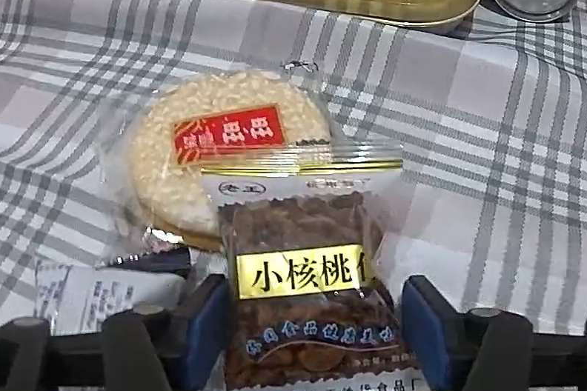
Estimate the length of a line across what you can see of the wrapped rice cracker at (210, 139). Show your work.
Real size ≈ 7.7 cm
Edges: (132, 216), (277, 75)
Apparent size = sqrt((277 - 132)^2 + (216 - 75)^2) = 202 px
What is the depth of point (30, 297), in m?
0.17
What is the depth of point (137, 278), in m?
0.15
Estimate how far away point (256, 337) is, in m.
0.13
